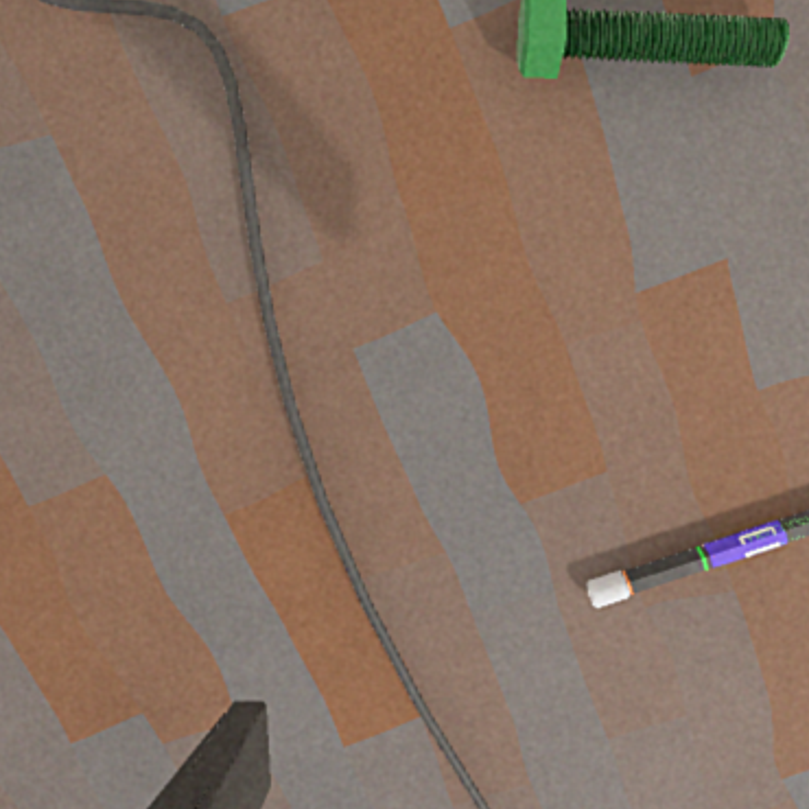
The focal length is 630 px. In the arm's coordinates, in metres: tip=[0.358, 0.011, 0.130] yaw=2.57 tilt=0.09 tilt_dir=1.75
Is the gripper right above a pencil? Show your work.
Pencil: at (761, 538)
Where the gripper would land: (501, 526)
Offset right in the picture ≈ 0.083 m
Offset up in the picture ≈ -0.003 m
Picture right, in the arm's axes = (cos(yaw), sin(yaw)) = (cos(2.57), sin(2.57)) = (-0.841, 0.541)
Picture up, in the arm's axes = (-sin(yaw), cos(yaw)) = (-0.541, -0.841)
Move = offset right × picture right + offset up × picture up = 0.083 × (-0.841, 0.541) + (-0.003) × (-0.541, -0.841) = (-0.068, 0.047) m
Goal = tip + move = (0.358, 0.011) + (-0.068, 0.047) = (0.290, 0.058) m
Distance to move = √((-0.068)² + 0.047²) = 0.083 m
Lined up (within 0.02 m)? 0.083 ≥ 0.02, so no
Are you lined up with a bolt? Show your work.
Bolt: at (639, 36)
Where the gripper would land: (501, 526)
Offset right in the picture ≈ 0.033 m
Offset up in the picture ≈ 0.140 m
Picture right, in the arm's axes = (cos(yaw), sin(yaw)) = (cos(2.57), sin(2.57)) = (-0.841, 0.541)
Picture up, in the arm's axes = (-sin(yaw), cos(yaw)) = (-0.541, -0.841)
Move = offset right × picture right + offset up × picture up = 0.033 × (-0.841, 0.541) + 0.140 × (-0.541, -0.841) = (-0.103, -0.100) m
Goal = tip + move = (0.358, 0.011) + (-0.103, -0.100) = (0.255, -0.089) m
Distance to move = √((-0.103)² + (-0.100)²) = 0.144 m
Lined up (within 0.02 m)? 0.144 ≥ 0.02, so no
